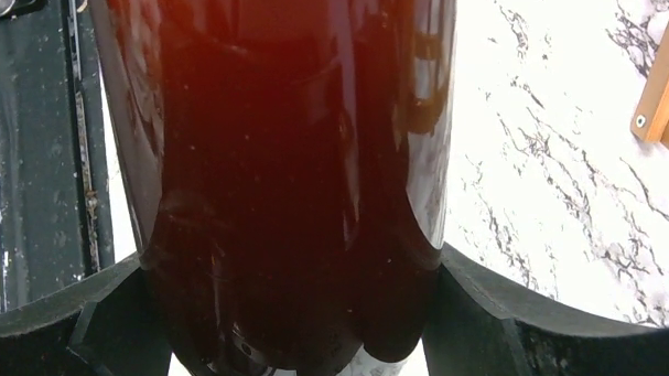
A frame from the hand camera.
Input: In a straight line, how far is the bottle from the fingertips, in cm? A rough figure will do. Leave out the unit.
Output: 9
